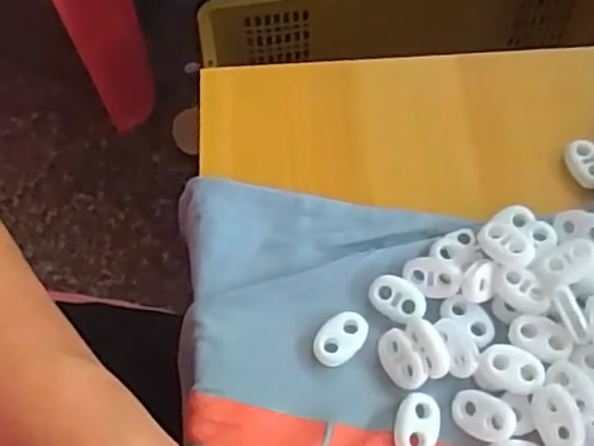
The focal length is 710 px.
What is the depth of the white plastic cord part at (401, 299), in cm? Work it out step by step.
Edge pixels: (369, 299), (425, 299)
Physical size ≈ 2.2 cm
Size in pixels = 425 - 369 = 56 px
Distance from the camera = focal length * physical size / size in pixels = 710 * 2.2 / 56 = 27.9 cm
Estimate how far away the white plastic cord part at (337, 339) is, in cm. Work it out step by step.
Edge pixels: (361, 316), (318, 362)
Physical size ≈ 2.4 cm
Size in pixels = sqrt((361 - 318)^2 + (362 - 316)^2) = 63 px
Distance from the camera = focal length * physical size / size in pixels = 710 * 2.4 / 63 = 27.0 cm
